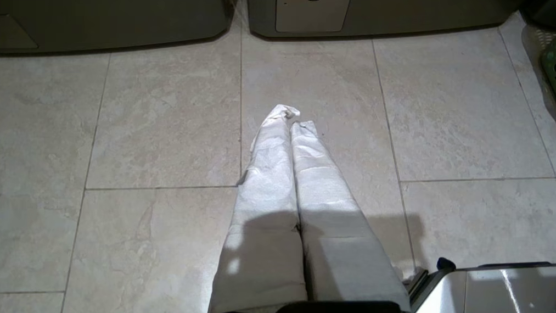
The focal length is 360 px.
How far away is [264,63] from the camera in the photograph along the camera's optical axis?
0.88 m

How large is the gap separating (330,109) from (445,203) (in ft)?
1.04

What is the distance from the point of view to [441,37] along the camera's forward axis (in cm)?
93.2

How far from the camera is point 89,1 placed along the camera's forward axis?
718mm

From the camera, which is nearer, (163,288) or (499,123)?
(163,288)

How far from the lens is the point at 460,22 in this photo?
2.953ft

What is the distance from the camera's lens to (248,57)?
88.6 centimetres

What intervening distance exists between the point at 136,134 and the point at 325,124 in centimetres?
43.4

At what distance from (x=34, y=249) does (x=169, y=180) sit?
29.8cm

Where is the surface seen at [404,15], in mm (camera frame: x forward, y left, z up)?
(852, -299, 338)

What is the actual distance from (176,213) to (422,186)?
521 mm

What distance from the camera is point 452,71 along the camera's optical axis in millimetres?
890

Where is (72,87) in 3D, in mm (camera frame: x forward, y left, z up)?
(828, 504, 169)

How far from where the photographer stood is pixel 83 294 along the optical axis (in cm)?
65.9

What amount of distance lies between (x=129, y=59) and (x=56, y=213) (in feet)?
1.34

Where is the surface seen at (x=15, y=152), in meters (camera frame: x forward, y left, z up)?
(0.758, 0.594, 0.008)

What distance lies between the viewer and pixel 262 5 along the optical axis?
0.80 metres

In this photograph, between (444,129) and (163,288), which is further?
(444,129)

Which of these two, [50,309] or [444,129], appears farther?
[444,129]

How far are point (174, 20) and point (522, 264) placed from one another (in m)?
0.79

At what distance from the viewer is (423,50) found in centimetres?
91.3
